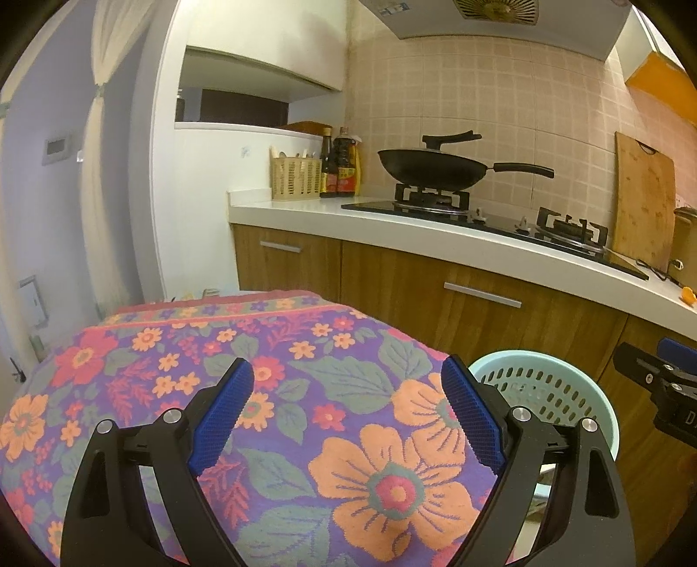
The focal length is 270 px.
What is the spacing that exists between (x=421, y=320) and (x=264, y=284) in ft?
1.50

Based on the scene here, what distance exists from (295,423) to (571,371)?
429mm

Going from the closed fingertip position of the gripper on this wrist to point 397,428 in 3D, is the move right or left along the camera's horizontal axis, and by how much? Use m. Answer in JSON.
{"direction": "right", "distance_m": 0.040}

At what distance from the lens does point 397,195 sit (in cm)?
76.7

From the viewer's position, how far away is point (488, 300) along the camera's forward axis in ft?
1.39

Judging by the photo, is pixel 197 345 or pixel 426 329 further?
pixel 426 329

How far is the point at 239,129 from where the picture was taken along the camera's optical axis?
2.137ft

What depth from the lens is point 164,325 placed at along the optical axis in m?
0.32

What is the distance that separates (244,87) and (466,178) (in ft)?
3.15

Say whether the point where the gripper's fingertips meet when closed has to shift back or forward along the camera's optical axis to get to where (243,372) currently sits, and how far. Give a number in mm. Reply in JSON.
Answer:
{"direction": "back", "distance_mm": 29}

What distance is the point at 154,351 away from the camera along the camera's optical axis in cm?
26.2

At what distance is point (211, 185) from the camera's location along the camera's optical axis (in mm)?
640

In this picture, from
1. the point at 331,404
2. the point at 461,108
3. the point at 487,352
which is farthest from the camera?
the point at 461,108

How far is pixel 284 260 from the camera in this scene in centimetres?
66.3

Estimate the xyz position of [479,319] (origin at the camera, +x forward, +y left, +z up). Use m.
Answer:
(0.441, -0.236, -0.054)

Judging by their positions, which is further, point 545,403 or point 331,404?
point 545,403

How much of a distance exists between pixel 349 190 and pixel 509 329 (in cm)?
80.8

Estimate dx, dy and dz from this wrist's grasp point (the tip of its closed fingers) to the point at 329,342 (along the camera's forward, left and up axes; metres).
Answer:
(0.174, 0.022, -0.027)

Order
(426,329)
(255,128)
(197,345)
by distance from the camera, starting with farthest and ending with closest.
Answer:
(255,128) > (426,329) > (197,345)

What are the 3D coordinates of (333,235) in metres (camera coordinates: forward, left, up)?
(0.547, 0.032, 0.110)

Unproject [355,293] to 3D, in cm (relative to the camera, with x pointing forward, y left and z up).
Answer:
(57.9, -1.4, -0.9)

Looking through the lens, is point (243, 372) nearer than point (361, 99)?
Yes

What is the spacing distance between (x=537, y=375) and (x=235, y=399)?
1.531 ft

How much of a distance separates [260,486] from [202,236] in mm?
691

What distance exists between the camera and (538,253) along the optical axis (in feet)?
1.11

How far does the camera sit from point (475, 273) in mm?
419

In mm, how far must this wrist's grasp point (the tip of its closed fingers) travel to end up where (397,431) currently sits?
108
